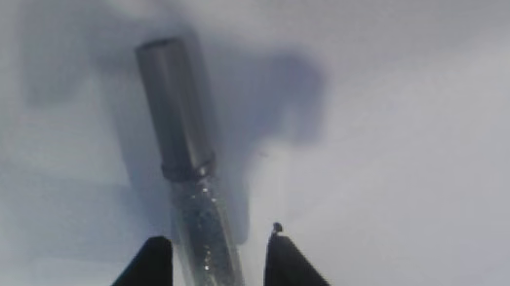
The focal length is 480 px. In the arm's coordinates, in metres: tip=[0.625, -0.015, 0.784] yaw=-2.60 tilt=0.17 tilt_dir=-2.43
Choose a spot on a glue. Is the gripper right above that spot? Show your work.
Glue: pixel (202, 249)
Spot straight below the gripper: (214, 251)
Gap right in the image ≈ -0.003 m
Gap up in the image ≈ 0.001 m
Image right, in the arm's axes = (cos(yaw), sin(yaw)) = (cos(-2.60), sin(-2.60)) = (-0.857, -0.516)
Image up, in the arm's axes = (-sin(yaw), cos(yaw)) = (0.516, -0.857)
Move = gap right × image right + gap up × image up = -0.003 × (-0.857, -0.516) + 0.001 × (0.516, -0.857) = (0.003, 0.001) m
Goal = tip + move = (0.625, -0.015) + (0.003, 0.001) = (0.628, -0.014) m
Length of the move = √(0.003² + 0.001²) = 0.003 m
Lined up (within 0.02 m)? 0.003 < 0.02, so yes
